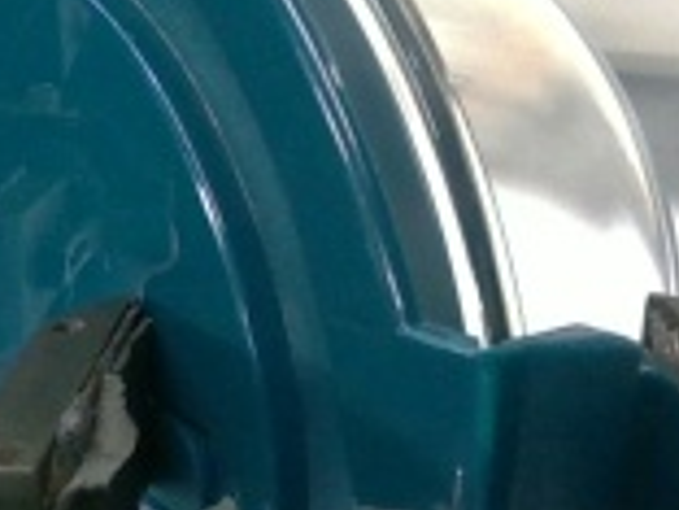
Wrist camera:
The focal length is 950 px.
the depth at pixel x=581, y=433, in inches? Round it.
Close to 3 inches.
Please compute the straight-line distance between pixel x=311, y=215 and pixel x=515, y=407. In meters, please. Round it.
It's about 0.02 meters.
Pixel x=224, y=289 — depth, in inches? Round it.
The depth is 3 inches.
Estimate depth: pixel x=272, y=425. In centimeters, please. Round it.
About 8 centimeters.
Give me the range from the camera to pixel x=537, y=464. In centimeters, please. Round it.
7 centimeters or so.
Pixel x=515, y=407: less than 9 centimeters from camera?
yes
